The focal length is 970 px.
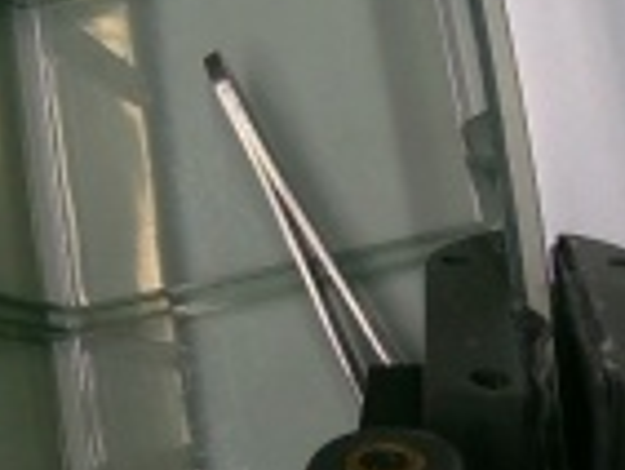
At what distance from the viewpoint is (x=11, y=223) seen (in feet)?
0.45

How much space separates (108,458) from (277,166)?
46 mm

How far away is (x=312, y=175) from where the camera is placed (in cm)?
13.4

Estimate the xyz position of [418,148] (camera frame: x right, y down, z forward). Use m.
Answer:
(0.015, -0.011, 0.130)

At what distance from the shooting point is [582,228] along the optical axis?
0.402 feet

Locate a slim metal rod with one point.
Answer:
(290, 232)

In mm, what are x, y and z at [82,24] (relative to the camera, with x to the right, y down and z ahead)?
(-32, -30, 148)

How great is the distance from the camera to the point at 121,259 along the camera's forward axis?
0.458 ft

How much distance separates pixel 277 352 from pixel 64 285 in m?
0.03

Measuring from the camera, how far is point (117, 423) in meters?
0.14

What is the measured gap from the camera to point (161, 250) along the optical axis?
138 millimetres

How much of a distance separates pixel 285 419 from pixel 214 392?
0.035ft

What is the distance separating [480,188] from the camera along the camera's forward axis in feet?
0.41

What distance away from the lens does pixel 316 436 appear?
0.13m

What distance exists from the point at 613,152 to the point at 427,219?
2.6 centimetres
